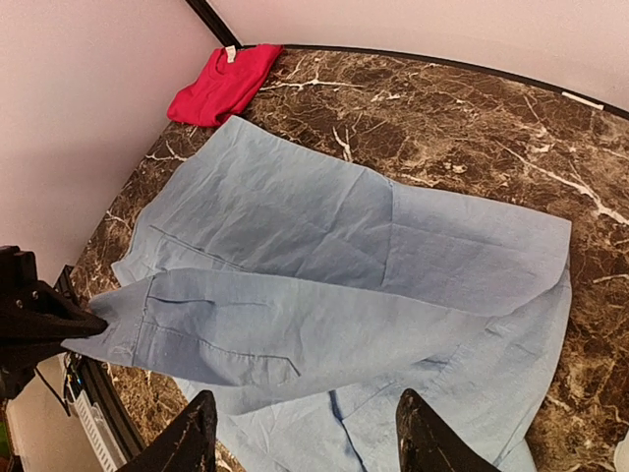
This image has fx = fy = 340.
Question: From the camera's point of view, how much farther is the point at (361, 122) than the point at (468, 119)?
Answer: about 0.078 m

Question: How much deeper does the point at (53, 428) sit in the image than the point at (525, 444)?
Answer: about 0.298 m

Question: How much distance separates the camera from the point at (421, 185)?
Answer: about 0.365 m

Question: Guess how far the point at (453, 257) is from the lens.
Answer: about 0.301 m

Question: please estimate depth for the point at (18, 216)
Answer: about 0.571 m

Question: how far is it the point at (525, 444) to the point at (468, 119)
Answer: about 0.360 m

